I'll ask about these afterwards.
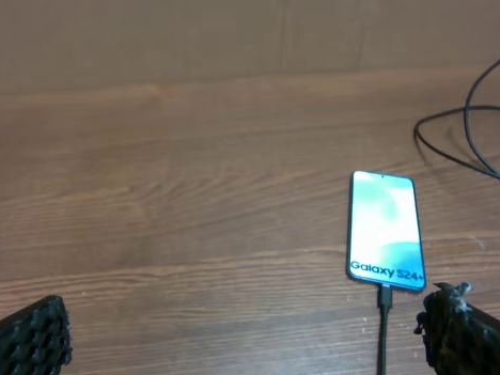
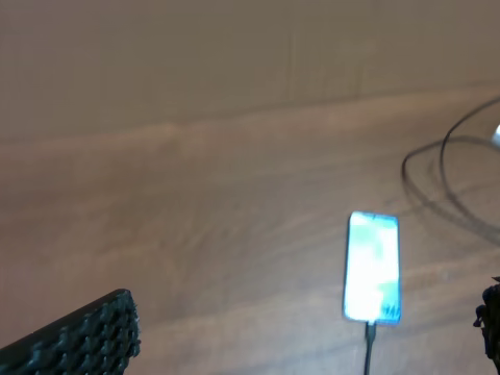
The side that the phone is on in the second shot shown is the right.
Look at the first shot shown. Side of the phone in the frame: right.
